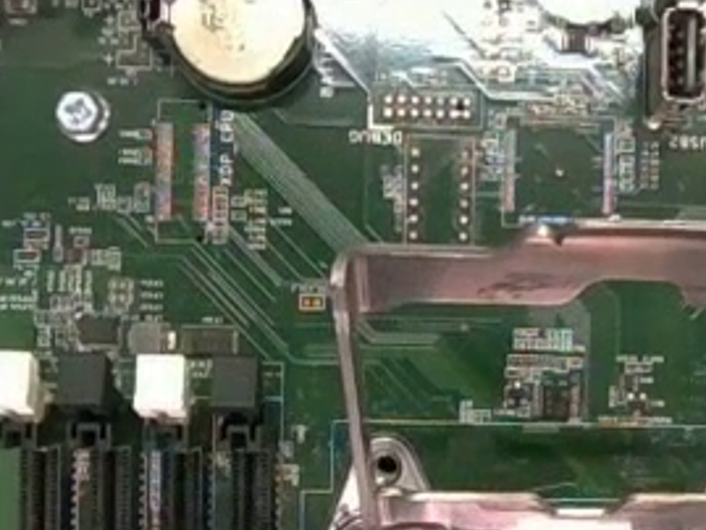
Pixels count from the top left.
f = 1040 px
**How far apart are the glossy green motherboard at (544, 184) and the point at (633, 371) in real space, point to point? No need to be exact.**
32 mm

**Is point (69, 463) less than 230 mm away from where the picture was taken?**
yes

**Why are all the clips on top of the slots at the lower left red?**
They aren't red; some of those clips are white and the others are black.

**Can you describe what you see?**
A close view of a green circuit board with a round battery near the top, black slots with white and black clips at the lower left, and a metal frame on the right.

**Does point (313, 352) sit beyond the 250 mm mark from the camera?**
no

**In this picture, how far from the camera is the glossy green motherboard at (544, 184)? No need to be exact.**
160 mm

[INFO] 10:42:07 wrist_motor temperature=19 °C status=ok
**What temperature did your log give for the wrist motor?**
19 °C

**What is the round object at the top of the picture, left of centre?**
A coin cell battery

